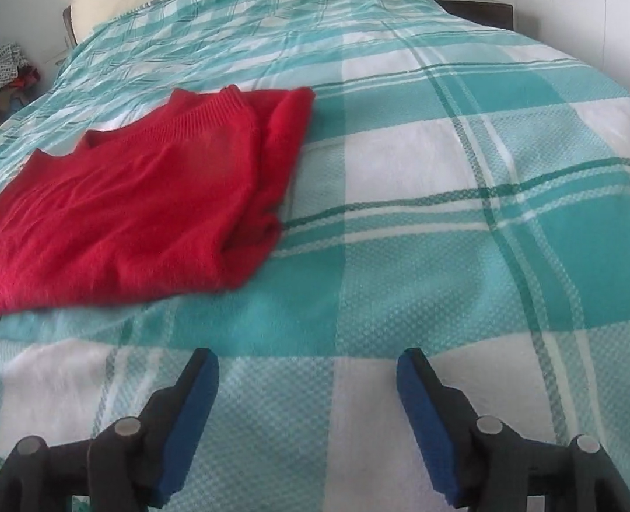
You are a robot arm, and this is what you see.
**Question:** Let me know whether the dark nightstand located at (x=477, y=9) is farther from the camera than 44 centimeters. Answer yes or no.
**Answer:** Yes.

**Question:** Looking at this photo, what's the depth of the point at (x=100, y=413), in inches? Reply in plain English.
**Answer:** The distance between the lens and the point at (x=100, y=413) is 4.4 inches.

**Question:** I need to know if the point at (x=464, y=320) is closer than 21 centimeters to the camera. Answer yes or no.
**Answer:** Yes.

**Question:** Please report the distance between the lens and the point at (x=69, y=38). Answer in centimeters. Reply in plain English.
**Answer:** Seen from the camera, the point at (x=69, y=38) lies at a depth of 143.6 centimeters.

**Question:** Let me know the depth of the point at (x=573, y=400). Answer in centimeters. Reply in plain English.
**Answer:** The point at (x=573, y=400) has a depth from the camera of 8.8 centimeters.

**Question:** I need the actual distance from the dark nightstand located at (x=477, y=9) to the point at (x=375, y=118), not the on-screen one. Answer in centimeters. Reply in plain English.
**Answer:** From the dark nightstand located at (x=477, y=9) to the point at (x=375, y=118) it is 133.7 centimeters.

